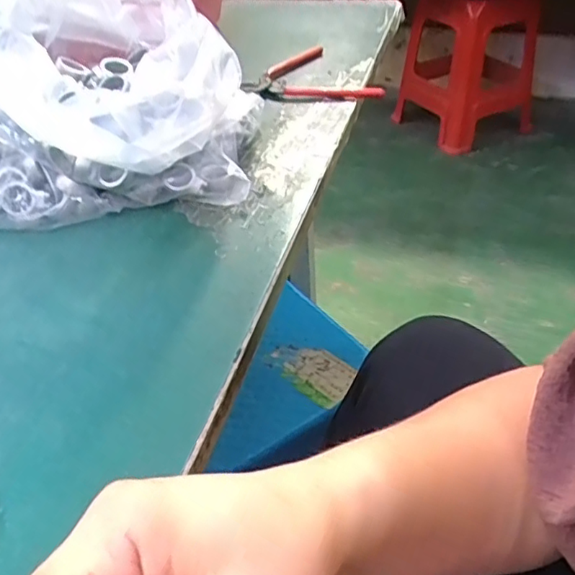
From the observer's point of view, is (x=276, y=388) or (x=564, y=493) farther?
(x=276, y=388)

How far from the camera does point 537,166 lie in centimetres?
183.2

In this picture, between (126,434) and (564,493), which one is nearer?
(564,493)

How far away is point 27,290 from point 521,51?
1.720m

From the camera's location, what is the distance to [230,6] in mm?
822

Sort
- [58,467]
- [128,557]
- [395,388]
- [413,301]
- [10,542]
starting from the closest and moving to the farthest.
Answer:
[128,557]
[10,542]
[58,467]
[395,388]
[413,301]

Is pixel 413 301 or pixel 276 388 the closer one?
pixel 276 388

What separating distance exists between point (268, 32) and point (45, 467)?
24.79 inches

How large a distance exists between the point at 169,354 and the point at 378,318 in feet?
3.528

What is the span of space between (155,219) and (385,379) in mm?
211

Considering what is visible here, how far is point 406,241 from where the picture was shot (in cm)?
157.8

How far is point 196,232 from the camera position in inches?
15.98

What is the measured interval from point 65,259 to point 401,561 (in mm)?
288

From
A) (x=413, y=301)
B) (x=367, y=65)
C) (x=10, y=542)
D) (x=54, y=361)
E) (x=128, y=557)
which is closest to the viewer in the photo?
(x=128, y=557)

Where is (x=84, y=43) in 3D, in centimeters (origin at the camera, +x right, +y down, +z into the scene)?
(-19.1, -23.0, 54.4)

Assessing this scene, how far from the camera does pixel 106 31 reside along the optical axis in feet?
1.770

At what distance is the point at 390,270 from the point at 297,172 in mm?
1024

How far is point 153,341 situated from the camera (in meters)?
0.326

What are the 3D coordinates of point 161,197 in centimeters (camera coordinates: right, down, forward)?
(-9.4, -6.7, 42.9)

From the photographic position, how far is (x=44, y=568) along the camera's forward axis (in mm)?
153

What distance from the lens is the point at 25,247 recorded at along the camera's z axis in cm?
40.8

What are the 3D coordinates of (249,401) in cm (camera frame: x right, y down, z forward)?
(-4.0, 12.0, 60.5)

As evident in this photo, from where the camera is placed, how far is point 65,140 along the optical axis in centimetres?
34.5
